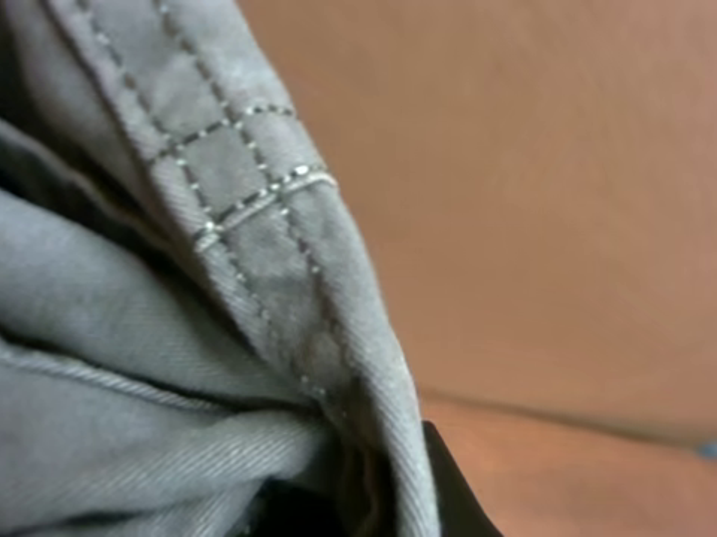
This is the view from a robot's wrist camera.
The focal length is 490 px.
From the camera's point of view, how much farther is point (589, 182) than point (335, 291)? It's 19.8cm farther away.
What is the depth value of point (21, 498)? That's 9.5cm.
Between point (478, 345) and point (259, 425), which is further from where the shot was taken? Looks like point (478, 345).
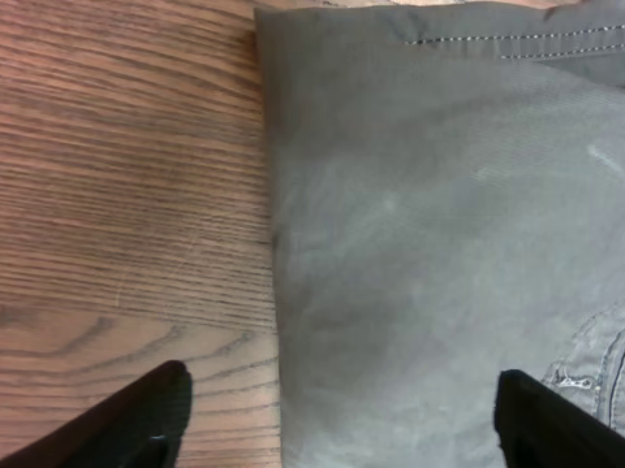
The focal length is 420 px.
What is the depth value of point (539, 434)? That's 7.2cm.
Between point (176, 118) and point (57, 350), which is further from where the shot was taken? Looks like point (57, 350).
